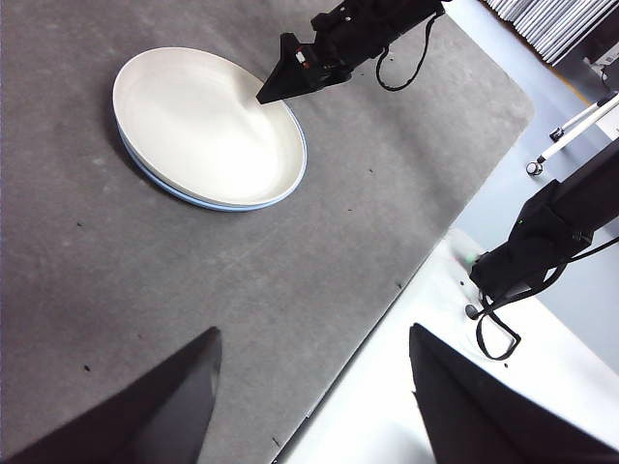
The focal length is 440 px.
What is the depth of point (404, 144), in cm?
64.4
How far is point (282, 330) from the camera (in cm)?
41.6
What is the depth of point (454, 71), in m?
0.82
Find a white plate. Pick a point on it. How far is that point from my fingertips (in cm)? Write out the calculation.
Where the fingertips would meet: at (320, 337), depth ≈ 12.3 cm
White plate: at (228, 152), depth ≈ 48.5 cm
Forward = object depth - fingertip depth = 48.5 - 12.3 = 36.2 cm
Right of the fingertips ≈ -9.8 cm
Down from the fingertips ≈ -11.8 cm
Distance = sqrt(forward^2 + right^2 + down^2) = sqrt(36.2^2 + (-9.8)^2 + (-11.8)^2) = 39.3 cm
